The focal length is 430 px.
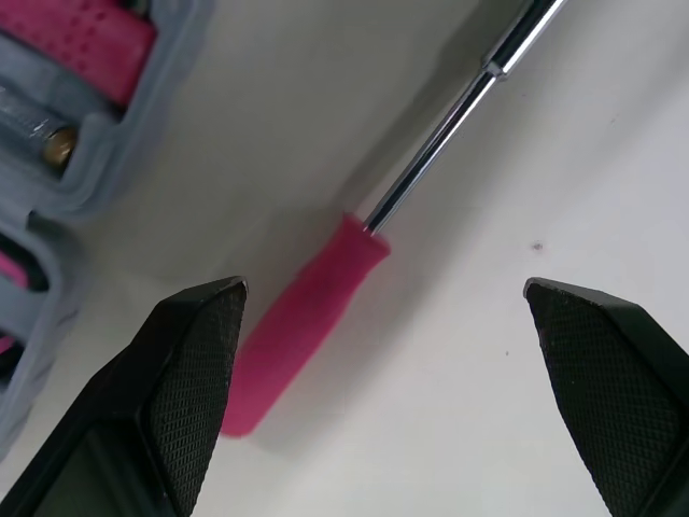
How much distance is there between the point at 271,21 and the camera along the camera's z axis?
114mm

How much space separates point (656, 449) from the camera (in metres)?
0.061

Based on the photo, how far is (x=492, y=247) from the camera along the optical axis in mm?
132

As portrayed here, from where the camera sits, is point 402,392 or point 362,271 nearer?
point 362,271

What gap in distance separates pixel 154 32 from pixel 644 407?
12.9 centimetres

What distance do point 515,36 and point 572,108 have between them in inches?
1.08

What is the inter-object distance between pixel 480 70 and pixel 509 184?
33 mm

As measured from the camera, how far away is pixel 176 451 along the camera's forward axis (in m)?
0.063

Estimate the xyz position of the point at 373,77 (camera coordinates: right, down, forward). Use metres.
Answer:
(0.007, -0.050, 0.119)

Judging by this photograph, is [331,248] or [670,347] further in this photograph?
[331,248]

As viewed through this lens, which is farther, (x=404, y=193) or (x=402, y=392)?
(x=402, y=392)

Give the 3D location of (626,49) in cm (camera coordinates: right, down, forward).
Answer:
(7.5, -5.6, 11.5)

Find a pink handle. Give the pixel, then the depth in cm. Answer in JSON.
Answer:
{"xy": [312, 317], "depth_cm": 12.7}

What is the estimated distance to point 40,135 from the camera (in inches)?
4.61

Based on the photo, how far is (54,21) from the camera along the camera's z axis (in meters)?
0.105

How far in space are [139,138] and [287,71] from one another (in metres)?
0.044

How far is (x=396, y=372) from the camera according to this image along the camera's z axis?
145mm

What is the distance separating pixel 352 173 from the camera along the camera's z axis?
0.128 metres
